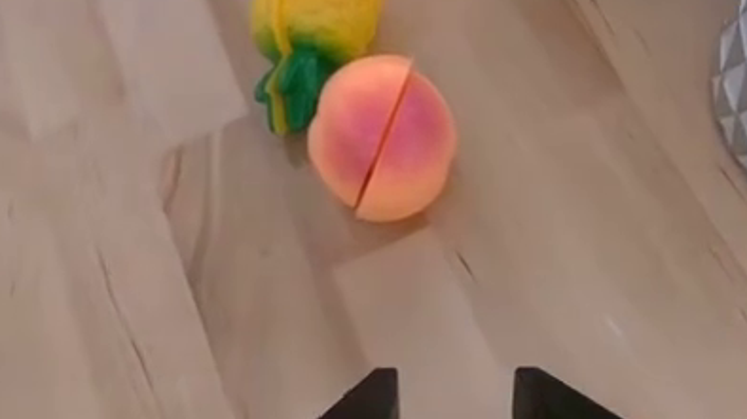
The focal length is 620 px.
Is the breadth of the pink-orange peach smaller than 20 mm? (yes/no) No.
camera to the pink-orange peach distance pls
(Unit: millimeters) 195 mm.
